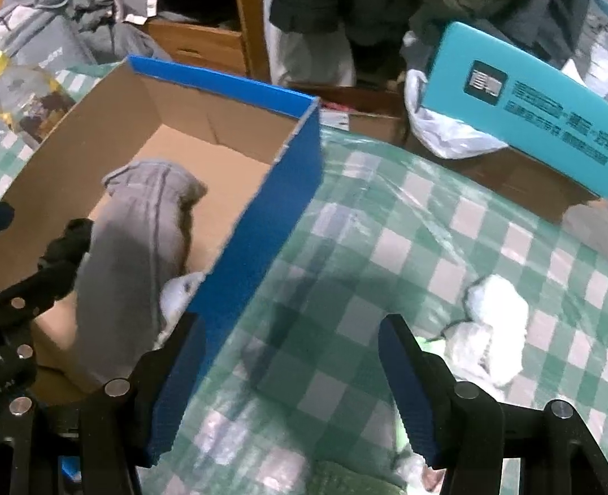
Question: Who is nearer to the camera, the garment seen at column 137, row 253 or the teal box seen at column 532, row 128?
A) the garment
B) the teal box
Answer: A

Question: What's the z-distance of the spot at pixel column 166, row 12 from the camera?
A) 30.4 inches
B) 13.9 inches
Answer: A

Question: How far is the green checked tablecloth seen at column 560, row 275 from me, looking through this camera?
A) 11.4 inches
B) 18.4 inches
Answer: A

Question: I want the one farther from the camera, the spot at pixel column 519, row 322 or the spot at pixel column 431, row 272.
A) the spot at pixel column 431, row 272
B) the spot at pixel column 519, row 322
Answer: A

